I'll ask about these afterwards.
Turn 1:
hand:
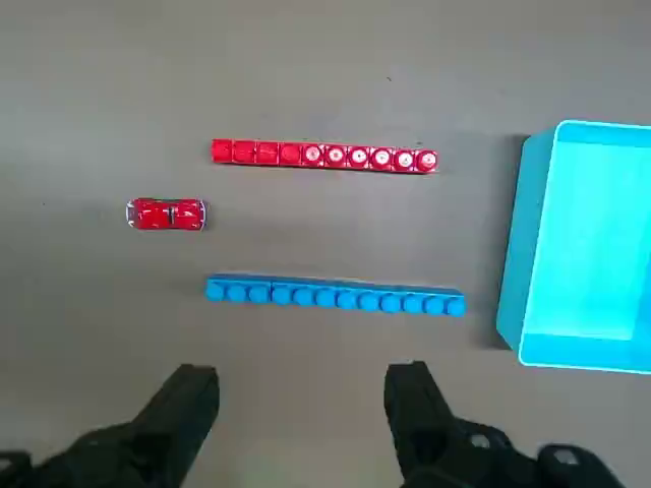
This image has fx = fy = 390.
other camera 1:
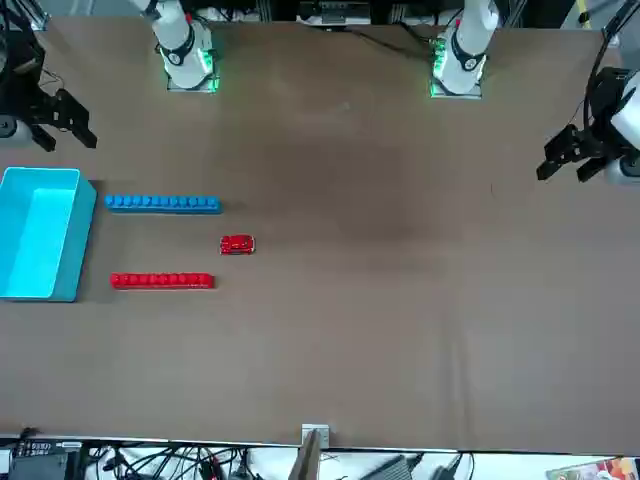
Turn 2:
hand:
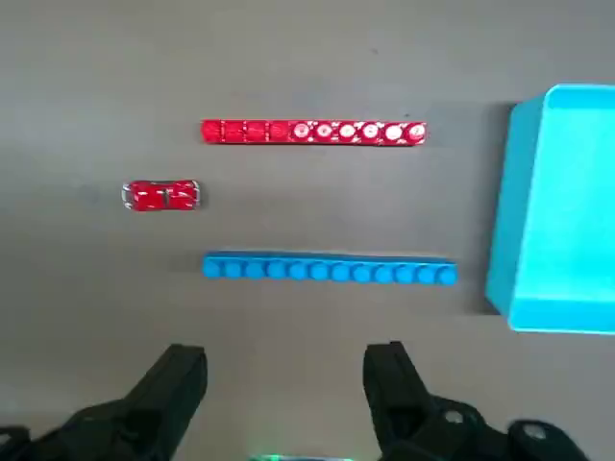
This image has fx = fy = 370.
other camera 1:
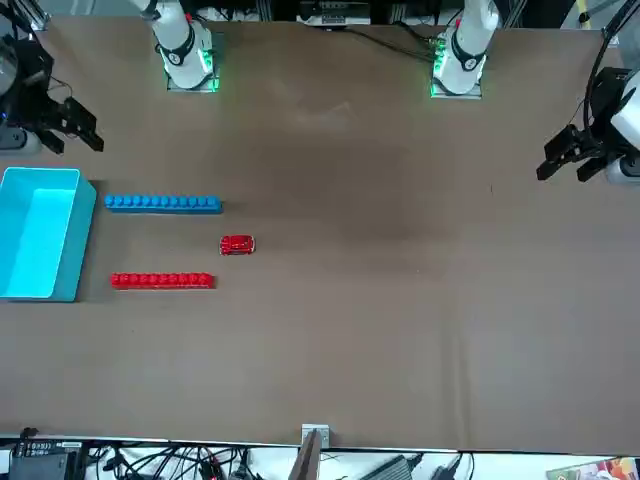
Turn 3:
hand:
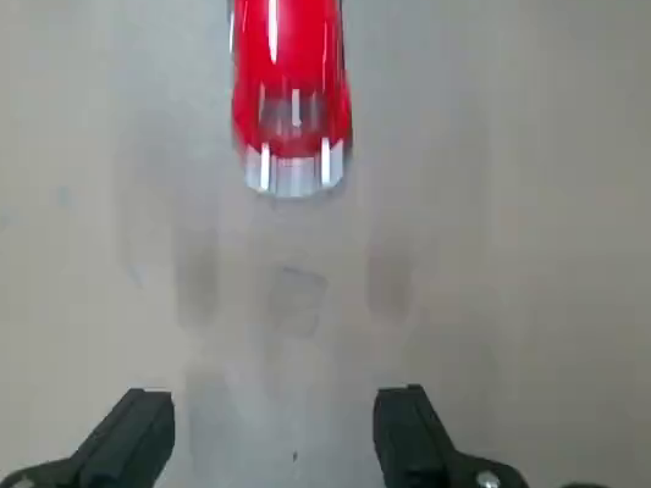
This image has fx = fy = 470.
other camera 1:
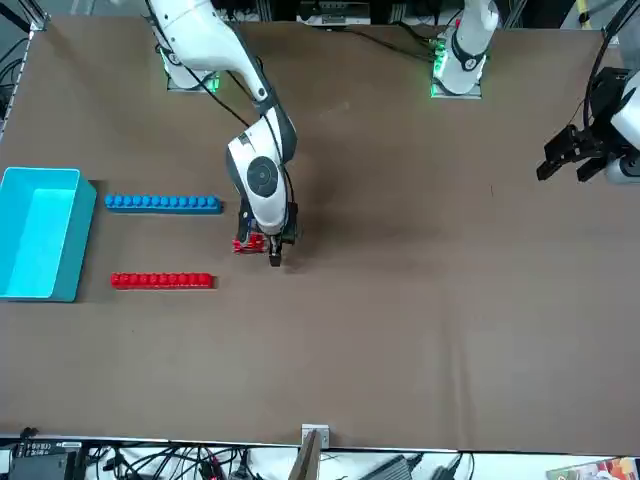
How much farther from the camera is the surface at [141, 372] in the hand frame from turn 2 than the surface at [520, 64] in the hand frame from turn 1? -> 8.7 centimetres.
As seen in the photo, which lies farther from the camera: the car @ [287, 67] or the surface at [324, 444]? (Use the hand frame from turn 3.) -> The surface at [324, 444].
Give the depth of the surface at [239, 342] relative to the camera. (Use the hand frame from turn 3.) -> 20.5 centimetres.
